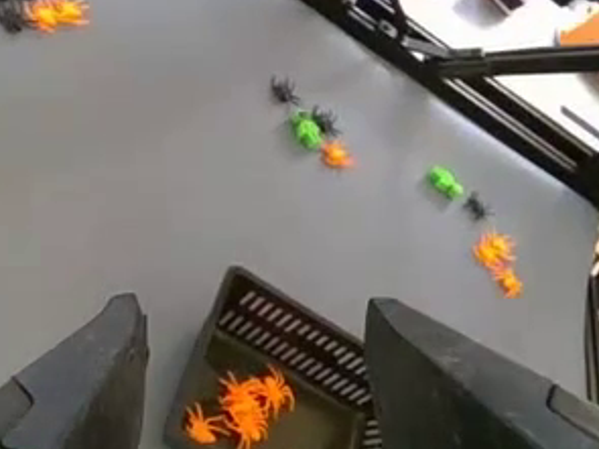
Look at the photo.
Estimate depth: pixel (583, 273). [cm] Roughly 72.2 centimeters.
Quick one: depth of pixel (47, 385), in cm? Roughly 7.0 centimeters.
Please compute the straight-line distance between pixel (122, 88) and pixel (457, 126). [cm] Roughly 38.1 centimeters.
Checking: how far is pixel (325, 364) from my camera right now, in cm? Roughly 43.6 centimeters.
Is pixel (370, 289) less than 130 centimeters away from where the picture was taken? Yes.
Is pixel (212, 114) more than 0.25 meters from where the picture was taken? Yes.
